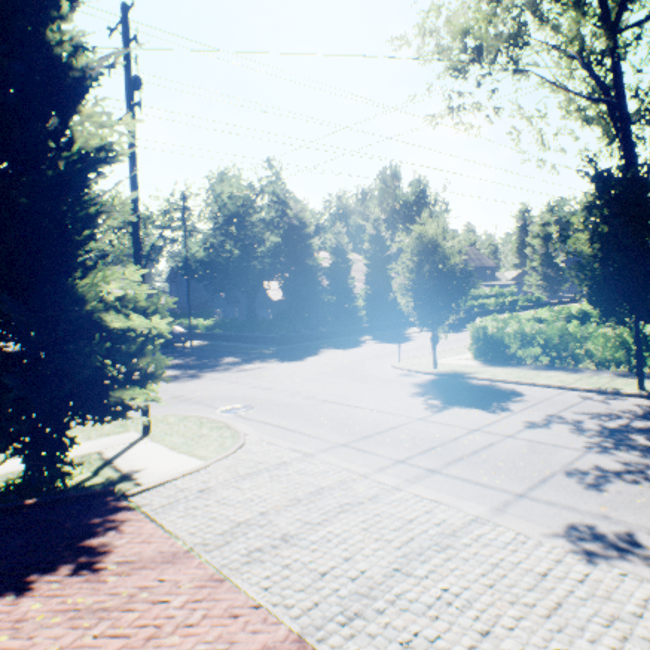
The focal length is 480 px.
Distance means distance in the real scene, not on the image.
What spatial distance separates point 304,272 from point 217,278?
8.18 meters

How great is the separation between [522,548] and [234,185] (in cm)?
3383

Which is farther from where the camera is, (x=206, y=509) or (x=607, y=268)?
(x=607, y=268)

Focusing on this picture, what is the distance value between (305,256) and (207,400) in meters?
21.1

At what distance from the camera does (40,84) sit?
907 cm

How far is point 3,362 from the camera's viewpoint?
958 centimetres

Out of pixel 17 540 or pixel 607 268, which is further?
pixel 607 268

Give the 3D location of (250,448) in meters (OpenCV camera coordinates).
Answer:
(-1.66, 2.85, 11.82)

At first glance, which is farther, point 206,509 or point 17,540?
point 206,509

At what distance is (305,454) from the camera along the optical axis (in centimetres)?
1100

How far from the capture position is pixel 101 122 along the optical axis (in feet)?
33.3

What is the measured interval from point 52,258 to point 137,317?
179 cm

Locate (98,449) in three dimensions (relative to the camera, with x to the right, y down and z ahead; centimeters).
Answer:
(-540, 296, 1268)

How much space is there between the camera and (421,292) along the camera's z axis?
1924 centimetres

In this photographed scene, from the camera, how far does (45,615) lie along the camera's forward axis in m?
5.85

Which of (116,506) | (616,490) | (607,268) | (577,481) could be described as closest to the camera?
(616,490)

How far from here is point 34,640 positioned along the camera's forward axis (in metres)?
5.40

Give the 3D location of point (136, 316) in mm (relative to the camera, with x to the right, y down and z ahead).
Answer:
(-3600, -229, 9794)

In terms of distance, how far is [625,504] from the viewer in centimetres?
718

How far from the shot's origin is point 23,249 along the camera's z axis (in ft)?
30.6

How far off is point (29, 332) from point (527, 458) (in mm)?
9719

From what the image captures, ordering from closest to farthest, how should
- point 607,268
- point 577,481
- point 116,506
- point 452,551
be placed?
point 452,551 < point 577,481 < point 116,506 < point 607,268

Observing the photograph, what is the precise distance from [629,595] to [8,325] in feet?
36.8
